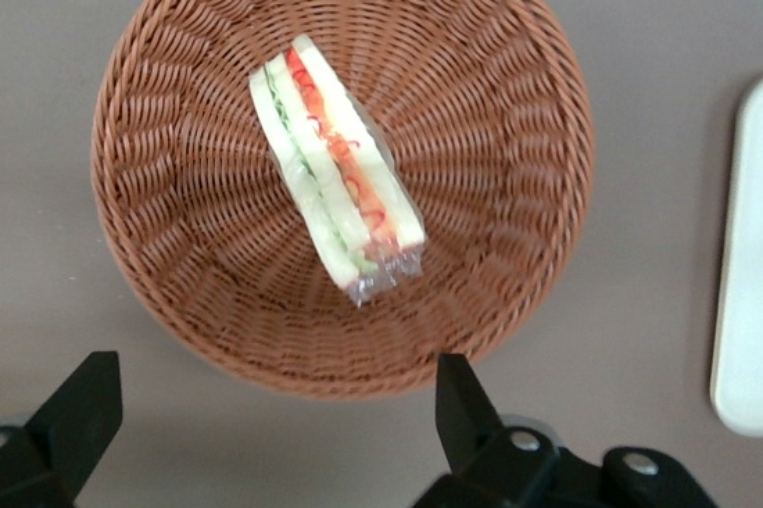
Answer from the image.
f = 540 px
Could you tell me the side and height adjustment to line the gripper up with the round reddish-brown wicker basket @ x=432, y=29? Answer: Right by 8.2 cm, then up by 12.2 cm
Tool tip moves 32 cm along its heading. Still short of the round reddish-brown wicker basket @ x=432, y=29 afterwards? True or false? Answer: False
